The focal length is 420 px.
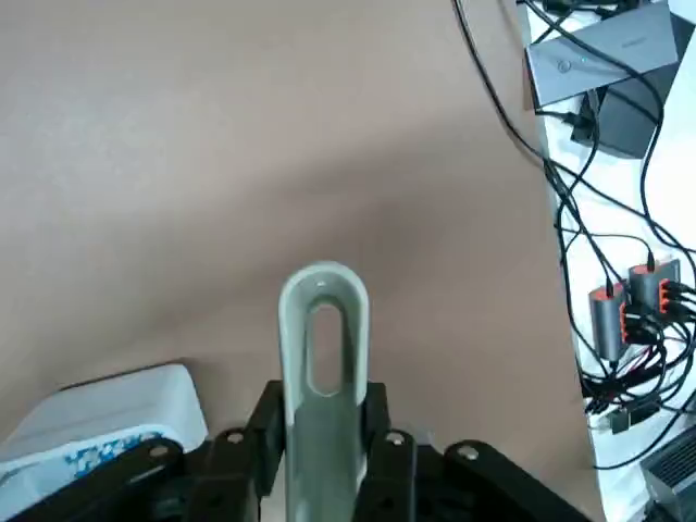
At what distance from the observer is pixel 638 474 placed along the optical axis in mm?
677

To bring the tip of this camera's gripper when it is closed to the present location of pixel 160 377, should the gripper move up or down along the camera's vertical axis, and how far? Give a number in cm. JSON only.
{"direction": "down", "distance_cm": 5.5}

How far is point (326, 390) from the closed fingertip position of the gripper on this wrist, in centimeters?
0.9

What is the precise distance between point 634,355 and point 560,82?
1.250 feet

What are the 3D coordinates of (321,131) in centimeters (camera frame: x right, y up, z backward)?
(-2.9, 13.6, -42.1)

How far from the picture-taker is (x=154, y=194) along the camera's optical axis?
39.5 centimetres

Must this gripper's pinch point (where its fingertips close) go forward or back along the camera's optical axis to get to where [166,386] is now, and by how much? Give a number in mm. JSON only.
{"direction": "forward", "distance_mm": 226}

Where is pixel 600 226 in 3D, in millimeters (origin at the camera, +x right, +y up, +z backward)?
(322, 52, -538)

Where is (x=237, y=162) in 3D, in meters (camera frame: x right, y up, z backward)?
(-0.109, 0.101, -0.407)

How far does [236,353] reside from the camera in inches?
17.85

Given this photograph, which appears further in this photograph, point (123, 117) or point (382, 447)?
point (123, 117)

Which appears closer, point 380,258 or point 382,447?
point 382,447

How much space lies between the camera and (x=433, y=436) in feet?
1.801

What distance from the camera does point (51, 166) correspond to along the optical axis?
0.368 metres

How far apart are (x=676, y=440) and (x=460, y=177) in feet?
1.950

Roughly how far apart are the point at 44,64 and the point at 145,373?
0.941 ft

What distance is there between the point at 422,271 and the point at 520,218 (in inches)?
5.40

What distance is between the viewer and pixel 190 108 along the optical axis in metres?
0.385

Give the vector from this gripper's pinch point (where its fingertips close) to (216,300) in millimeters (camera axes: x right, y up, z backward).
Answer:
(-129, 16, -278)

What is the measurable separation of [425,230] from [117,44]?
342 mm

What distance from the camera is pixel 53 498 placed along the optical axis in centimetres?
8.7

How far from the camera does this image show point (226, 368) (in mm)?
454

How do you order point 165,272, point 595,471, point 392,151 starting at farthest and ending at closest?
1. point 595,471
2. point 392,151
3. point 165,272

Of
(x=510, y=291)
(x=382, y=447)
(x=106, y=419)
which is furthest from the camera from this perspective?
(x=510, y=291)

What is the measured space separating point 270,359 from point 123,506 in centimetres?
37.8

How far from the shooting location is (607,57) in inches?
17.04

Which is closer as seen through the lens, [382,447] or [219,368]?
[382,447]
